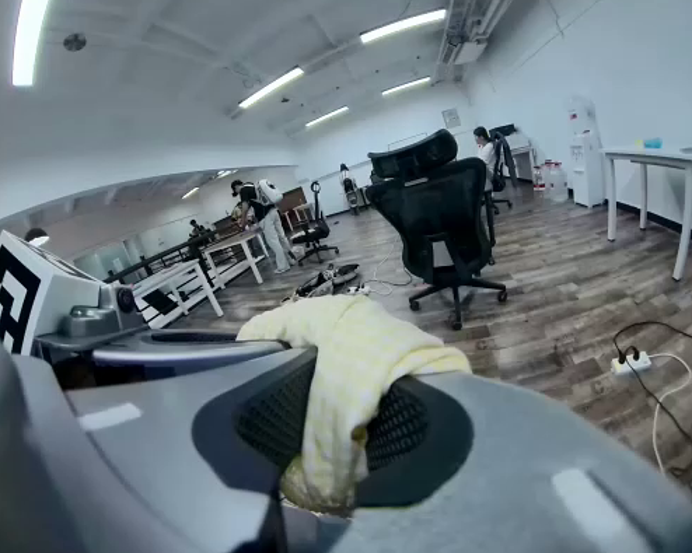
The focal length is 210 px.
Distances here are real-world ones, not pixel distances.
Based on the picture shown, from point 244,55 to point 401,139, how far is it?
4.244m

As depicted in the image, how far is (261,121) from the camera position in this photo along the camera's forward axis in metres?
4.248

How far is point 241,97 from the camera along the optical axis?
302.5 centimetres

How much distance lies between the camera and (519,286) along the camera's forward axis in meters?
1.231

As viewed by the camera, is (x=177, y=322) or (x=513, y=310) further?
(x=177, y=322)

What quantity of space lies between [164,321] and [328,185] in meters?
5.052

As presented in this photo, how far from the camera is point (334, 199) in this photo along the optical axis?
5830 millimetres

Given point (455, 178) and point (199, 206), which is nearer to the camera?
point (455, 178)

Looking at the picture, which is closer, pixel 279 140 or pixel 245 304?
pixel 245 304

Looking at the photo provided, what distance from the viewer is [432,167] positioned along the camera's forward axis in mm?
679

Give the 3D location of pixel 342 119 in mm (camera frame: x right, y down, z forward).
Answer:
(-68, -4280, 4821)

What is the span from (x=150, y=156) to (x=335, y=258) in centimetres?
329.8

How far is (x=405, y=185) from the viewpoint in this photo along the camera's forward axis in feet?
2.527

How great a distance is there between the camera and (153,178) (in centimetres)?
229.9

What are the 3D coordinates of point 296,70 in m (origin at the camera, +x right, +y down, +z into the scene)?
(-0.690, -2.867, 2.082)

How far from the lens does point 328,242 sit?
385.6 cm

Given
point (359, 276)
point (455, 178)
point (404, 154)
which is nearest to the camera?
point (404, 154)

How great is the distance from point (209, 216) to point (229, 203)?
31.59 inches

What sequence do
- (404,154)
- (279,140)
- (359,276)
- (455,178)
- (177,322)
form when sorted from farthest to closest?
1. (279,140)
2. (177,322)
3. (359,276)
4. (455,178)
5. (404,154)

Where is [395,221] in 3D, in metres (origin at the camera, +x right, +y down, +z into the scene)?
(0.250, -0.269, 1.014)

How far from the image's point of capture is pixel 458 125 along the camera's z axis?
14.739ft

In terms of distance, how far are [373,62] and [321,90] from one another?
138.4 centimetres

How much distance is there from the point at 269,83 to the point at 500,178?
11.912 ft
